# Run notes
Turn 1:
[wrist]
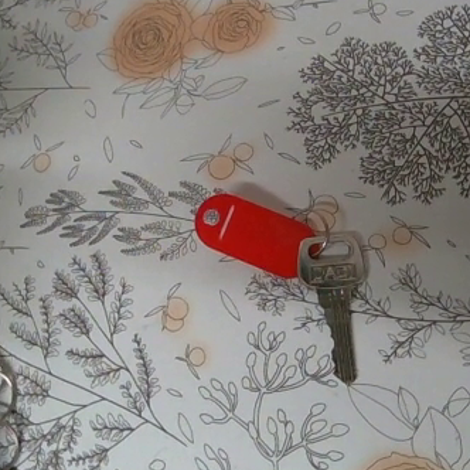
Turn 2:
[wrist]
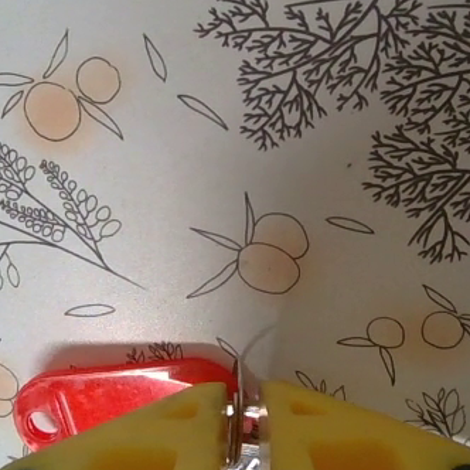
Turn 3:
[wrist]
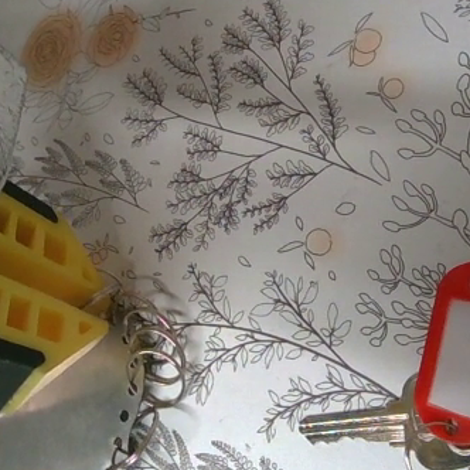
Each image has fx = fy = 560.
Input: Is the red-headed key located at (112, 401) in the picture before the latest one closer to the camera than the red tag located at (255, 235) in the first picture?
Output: Yes.
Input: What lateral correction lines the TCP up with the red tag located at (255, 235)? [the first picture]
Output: Right: 7 millimetres.
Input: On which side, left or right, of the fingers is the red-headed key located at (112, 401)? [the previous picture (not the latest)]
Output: Left.
